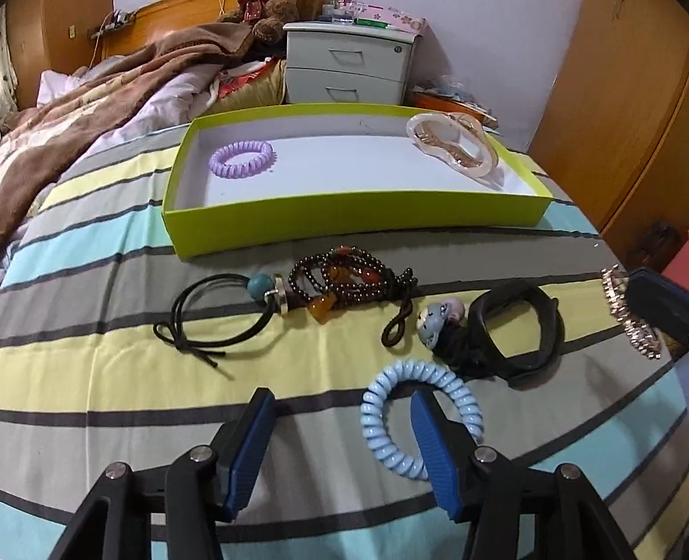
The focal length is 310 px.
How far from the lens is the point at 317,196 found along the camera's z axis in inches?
6.01

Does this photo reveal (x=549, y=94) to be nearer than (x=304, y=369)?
No

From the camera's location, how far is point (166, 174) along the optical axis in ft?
0.707

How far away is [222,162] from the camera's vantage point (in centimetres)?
22.4

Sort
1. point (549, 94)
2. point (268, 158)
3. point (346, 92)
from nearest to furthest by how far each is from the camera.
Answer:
point (268, 158) → point (346, 92) → point (549, 94)

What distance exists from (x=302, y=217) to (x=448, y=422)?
0.123 meters

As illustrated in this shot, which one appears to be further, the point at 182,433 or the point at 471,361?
the point at 471,361

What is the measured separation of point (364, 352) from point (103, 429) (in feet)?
0.433

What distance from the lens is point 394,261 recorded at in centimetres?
17.5

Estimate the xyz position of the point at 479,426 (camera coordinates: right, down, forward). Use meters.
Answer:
(0.059, 0.061, 0.112)

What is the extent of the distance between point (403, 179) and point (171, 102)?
0.567m

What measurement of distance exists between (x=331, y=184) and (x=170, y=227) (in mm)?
116

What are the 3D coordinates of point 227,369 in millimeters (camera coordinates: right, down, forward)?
(-52, 39, 124)

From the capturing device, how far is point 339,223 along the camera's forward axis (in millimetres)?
173

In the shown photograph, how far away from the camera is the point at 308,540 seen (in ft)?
0.271

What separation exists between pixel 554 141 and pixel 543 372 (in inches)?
46.92

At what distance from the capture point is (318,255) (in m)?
0.165

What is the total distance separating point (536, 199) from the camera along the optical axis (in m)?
0.196

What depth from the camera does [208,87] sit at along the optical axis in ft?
2.189

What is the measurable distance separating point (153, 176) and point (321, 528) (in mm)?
272

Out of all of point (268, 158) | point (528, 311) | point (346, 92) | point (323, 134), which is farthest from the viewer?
point (346, 92)

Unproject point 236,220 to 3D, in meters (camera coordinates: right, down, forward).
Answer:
(-0.056, -0.032, 0.150)

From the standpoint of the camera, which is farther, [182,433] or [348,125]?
[348,125]
